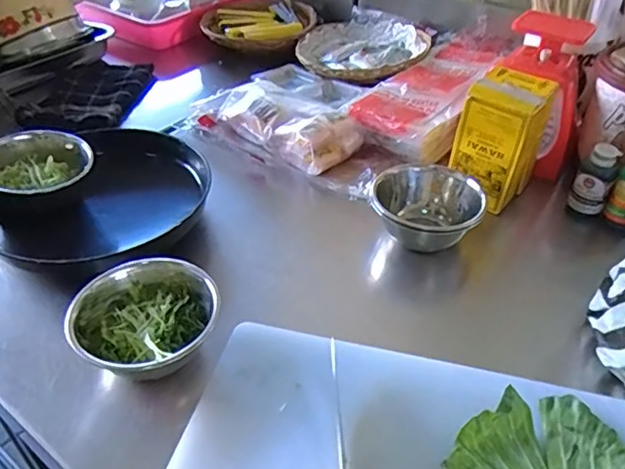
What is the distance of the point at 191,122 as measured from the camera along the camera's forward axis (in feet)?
2.388

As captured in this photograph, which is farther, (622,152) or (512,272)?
(512,272)

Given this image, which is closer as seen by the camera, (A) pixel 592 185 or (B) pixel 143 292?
(B) pixel 143 292

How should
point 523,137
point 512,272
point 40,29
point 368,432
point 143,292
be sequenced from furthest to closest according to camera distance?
point 40,29 → point 512,272 → point 523,137 → point 143,292 → point 368,432

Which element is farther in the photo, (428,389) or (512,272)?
(512,272)

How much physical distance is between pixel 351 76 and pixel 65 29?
1.394ft

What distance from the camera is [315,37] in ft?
2.936

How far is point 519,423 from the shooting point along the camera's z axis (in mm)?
386

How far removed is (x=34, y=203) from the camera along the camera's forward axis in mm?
550

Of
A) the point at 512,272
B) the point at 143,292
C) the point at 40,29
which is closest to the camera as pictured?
the point at 143,292

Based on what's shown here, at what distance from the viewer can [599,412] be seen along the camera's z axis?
39.4cm

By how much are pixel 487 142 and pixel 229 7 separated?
0.611 meters

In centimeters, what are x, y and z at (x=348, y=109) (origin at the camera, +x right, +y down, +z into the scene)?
(4.5, -15.4, 68.1)

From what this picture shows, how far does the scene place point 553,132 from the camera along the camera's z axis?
625 mm

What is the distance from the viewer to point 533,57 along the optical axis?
639 millimetres

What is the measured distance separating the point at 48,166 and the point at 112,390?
26.5 cm

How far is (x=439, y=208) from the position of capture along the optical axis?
0.567 m

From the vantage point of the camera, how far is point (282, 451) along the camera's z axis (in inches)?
14.92

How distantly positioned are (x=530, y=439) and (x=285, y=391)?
0.174 metres

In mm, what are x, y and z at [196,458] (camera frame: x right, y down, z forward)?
(-77, 149, 369)

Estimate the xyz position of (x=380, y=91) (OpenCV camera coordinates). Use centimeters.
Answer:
(8.9, -18.5, 71.9)

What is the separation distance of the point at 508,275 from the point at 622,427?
0.343m

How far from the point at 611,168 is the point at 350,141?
277 millimetres
